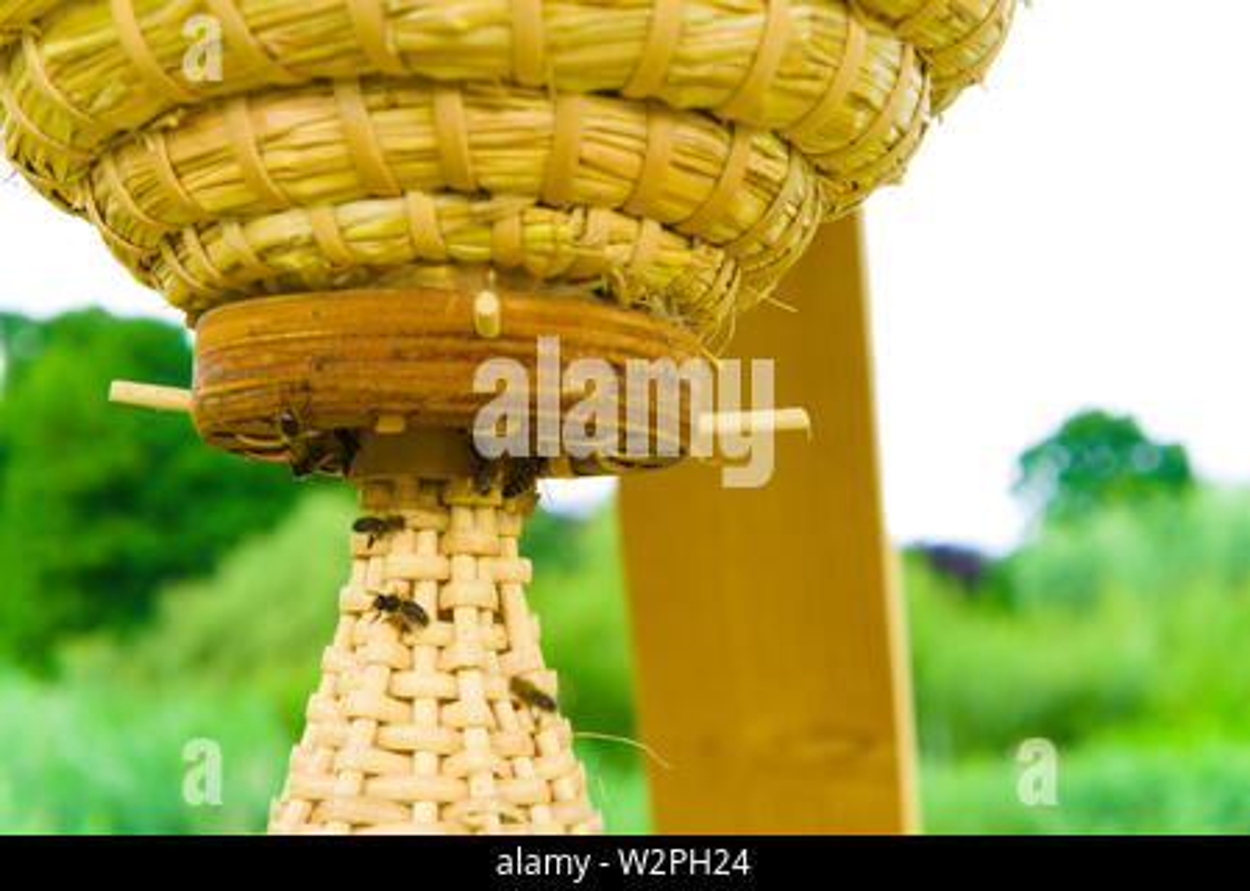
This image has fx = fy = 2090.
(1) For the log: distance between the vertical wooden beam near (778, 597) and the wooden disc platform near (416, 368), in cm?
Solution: 48.7 centimetres
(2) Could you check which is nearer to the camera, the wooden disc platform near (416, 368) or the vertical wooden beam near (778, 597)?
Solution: the wooden disc platform
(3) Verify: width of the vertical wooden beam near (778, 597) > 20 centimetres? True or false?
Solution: false
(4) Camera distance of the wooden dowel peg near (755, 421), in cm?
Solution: 49.5 centimetres
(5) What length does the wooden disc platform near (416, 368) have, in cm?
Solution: 10.7 centimetres
